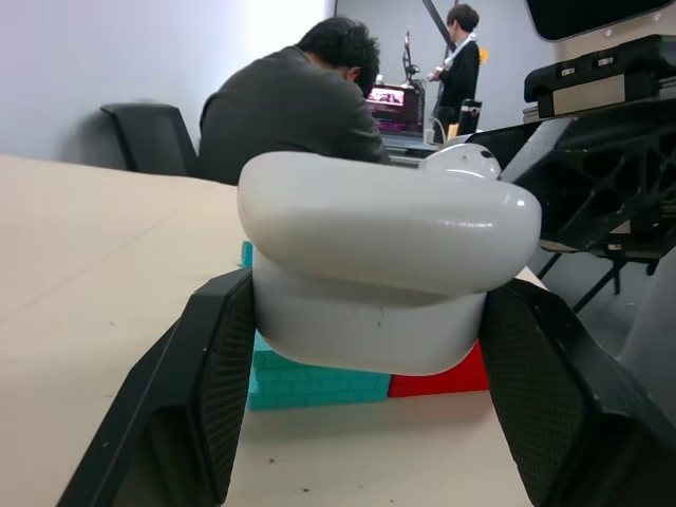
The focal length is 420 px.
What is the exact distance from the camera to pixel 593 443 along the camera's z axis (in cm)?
6.1

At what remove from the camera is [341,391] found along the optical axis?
0.811ft

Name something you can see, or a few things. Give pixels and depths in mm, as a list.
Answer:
- case [371, 275]: 75 mm

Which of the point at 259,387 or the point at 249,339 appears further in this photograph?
the point at 259,387

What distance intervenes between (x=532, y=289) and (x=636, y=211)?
4.7cm

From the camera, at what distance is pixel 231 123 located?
951mm

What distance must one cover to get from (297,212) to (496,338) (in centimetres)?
4.9

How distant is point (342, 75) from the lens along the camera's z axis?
3.355ft

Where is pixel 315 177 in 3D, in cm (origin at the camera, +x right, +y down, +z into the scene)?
(-0.4, -1.4, 7.3)

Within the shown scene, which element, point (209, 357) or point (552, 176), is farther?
point (552, 176)

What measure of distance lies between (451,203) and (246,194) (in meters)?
0.036

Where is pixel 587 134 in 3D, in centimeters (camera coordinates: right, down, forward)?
(6.3, -3.1, 10.5)

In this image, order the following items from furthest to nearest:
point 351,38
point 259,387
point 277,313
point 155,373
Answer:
point 351,38 > point 259,387 > point 277,313 > point 155,373

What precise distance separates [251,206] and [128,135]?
1.069 meters

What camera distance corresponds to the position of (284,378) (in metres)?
0.233

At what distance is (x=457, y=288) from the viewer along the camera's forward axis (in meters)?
0.078

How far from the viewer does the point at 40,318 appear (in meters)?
0.314

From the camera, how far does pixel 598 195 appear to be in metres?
0.103
